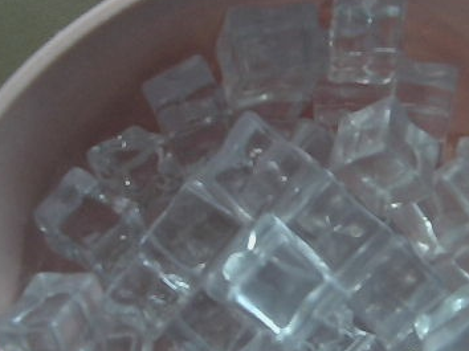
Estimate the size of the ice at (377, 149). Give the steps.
Physical size ≈ 3.2 cm
Endpoints: (345, 116), (422, 196)
Size in pixels = √((422 - 345)² + (196 - 116)²) = 111 px
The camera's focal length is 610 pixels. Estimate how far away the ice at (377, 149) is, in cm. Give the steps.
Depth = focal length × physical size / size in pixels = 610 × 3.2 / 111 = 17.6 cm
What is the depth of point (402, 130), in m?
0.170
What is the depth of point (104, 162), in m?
0.178
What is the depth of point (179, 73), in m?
0.173
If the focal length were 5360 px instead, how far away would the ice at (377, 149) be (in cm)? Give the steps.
Depth = focal length × physical size / size in pixels = 5360 × 3.2 / 111 = 154.5 cm
